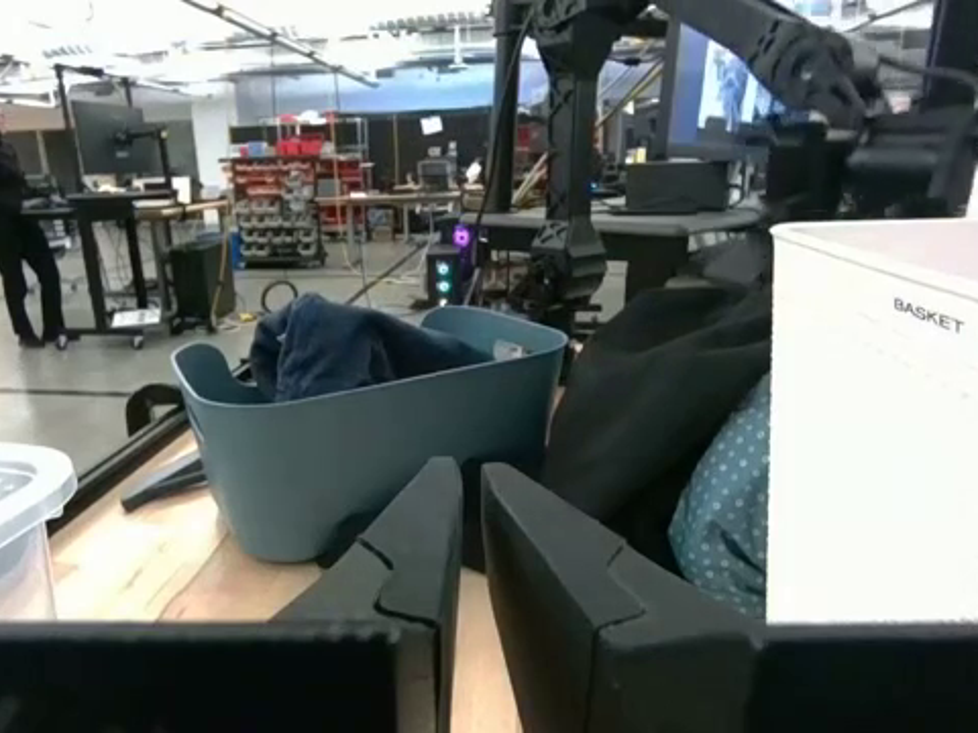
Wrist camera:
The gripper is, relative to the teal basket seen at (x=310, y=459) in this image, on the right.
Best lateral move for the gripper to clear the cloth seen at (x=329, y=347): right.
The way the teal basket seen at (x=310, y=459) must go, vertically in the frame, to land at the cloth seen at (x=329, y=347) is up.
